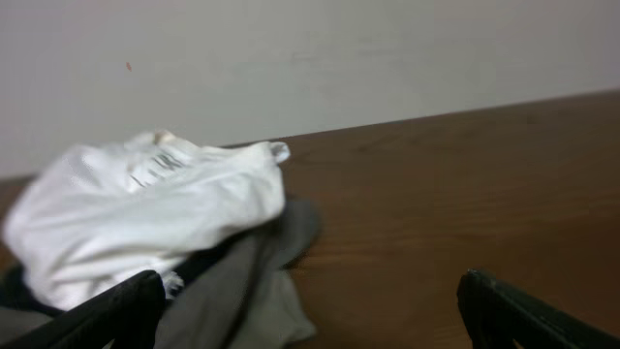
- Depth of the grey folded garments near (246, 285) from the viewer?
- About 24.0 cm.
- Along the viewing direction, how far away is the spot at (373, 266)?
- About 32.1 cm.
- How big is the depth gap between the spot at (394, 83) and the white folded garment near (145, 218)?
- About 40.2 cm.
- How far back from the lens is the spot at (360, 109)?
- About 62.2 cm.
